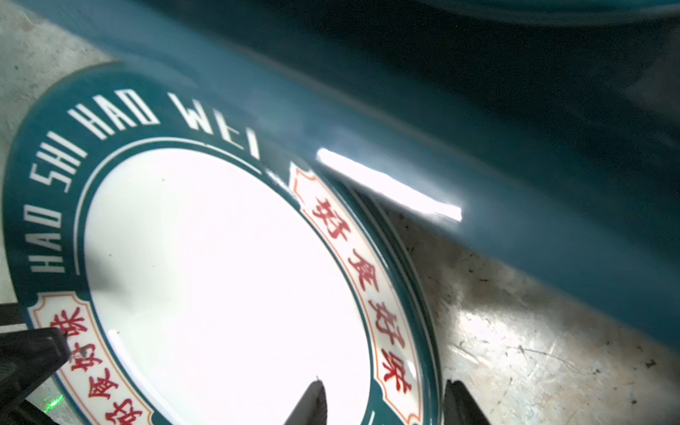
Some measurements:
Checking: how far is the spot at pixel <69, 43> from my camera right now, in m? 0.158 m
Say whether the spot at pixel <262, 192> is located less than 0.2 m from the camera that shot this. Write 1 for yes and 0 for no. 1
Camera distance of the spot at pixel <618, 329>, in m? 0.089 m
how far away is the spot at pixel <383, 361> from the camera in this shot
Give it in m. 0.107 m
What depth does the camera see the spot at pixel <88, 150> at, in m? 0.138 m
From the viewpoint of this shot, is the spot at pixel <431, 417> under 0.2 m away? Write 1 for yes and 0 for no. 1
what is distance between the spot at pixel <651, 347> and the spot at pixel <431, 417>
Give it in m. 0.073 m
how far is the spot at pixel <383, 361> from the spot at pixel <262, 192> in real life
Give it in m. 0.070 m
